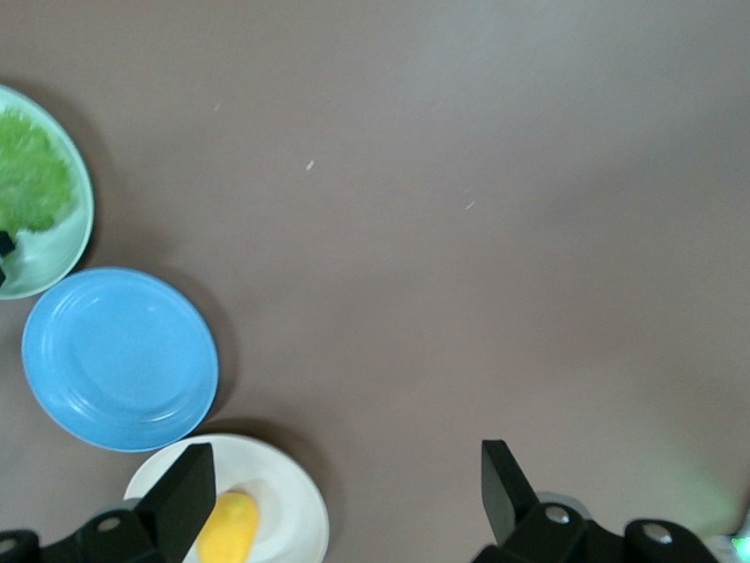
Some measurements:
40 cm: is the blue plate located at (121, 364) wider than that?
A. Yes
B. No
B. No
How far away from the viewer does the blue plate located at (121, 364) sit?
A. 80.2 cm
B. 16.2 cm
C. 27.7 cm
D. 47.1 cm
D. 47.1 cm
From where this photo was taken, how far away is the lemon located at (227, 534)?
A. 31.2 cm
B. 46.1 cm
B. 46.1 cm
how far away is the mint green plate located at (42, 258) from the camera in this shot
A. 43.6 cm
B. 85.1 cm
A. 43.6 cm
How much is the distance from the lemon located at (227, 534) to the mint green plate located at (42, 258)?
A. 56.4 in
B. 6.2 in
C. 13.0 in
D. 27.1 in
C. 13.0 in
